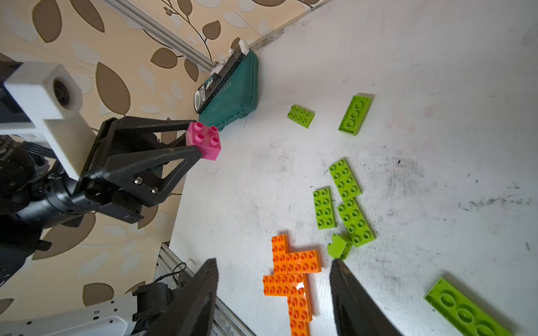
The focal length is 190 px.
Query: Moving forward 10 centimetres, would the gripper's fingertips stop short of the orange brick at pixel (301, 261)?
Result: Yes.
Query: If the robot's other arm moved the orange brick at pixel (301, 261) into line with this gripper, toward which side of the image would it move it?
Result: Left.
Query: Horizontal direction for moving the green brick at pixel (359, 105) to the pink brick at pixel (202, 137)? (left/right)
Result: Left.
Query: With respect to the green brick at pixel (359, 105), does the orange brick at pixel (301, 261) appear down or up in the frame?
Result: Down.
